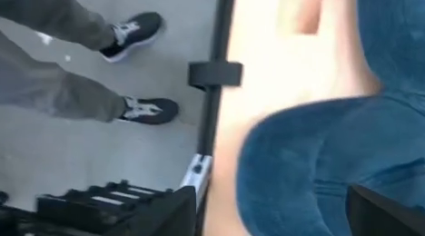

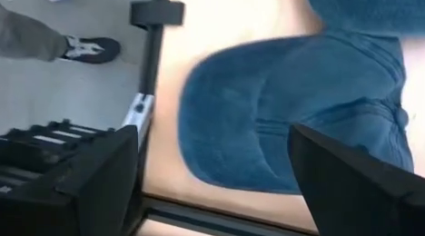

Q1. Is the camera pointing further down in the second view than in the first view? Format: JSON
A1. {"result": "yes"}

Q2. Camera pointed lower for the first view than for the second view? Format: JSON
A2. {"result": "no"}

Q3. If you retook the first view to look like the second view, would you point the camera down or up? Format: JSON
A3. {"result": "down"}

